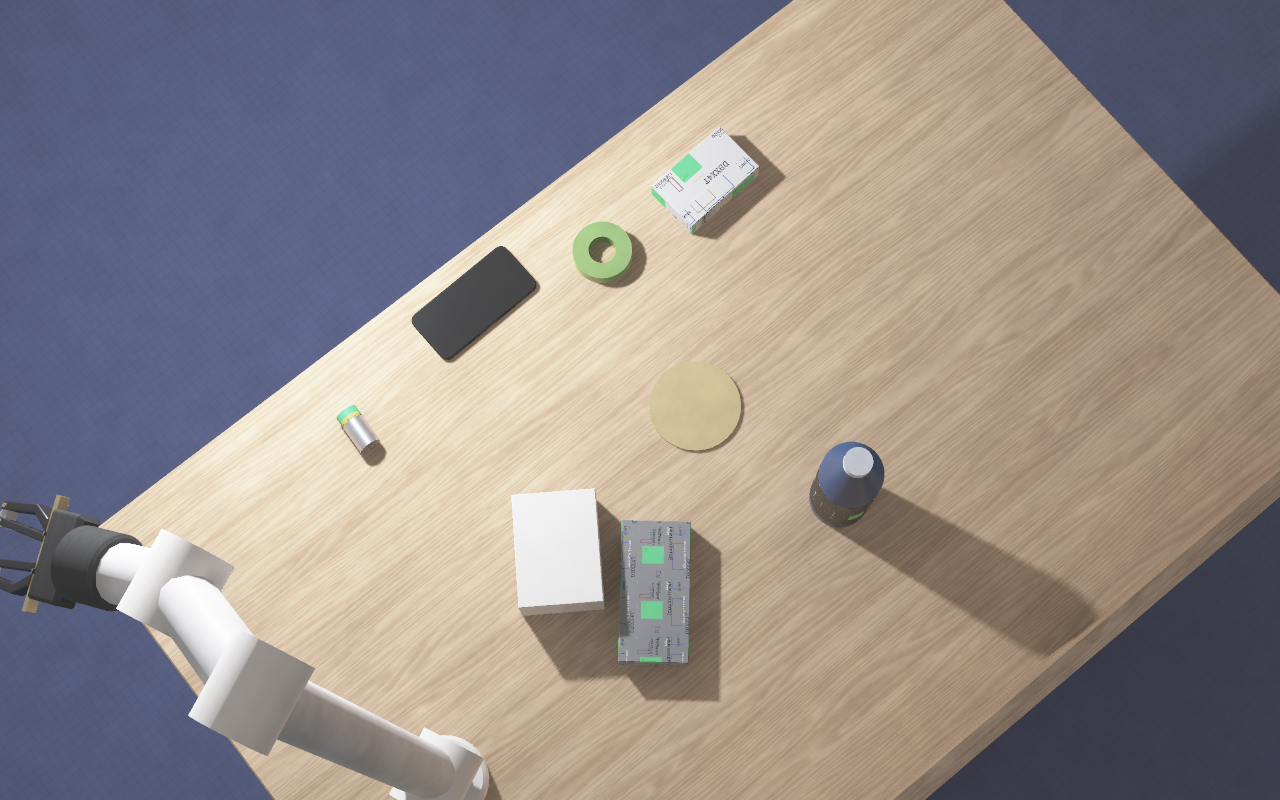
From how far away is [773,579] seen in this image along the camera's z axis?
6.703 feet

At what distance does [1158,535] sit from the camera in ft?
6.736

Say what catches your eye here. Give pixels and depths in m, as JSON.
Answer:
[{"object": "box", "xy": [705, 180], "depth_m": 2.125}, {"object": "coaster", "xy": [695, 406], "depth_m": 2.087}]

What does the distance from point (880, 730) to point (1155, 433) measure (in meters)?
0.464

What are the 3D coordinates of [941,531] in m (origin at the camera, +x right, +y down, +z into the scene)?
(0.338, 0.148, 2.055)

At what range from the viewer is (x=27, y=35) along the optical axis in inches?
121.22

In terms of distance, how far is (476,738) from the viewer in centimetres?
200.3

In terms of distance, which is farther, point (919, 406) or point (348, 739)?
point (919, 406)

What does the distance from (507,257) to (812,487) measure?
1.462 ft

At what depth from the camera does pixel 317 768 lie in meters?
1.996

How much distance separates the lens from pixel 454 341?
210.2 cm

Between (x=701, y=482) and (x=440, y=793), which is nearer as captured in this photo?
(x=440, y=793)

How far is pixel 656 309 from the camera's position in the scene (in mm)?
2119

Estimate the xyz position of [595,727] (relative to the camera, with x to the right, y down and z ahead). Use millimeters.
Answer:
(-49, 359, 2005)

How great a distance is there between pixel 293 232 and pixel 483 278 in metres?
0.963

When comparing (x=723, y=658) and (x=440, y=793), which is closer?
(x=440, y=793)

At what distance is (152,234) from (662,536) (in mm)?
1342

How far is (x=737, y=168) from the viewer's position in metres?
2.129
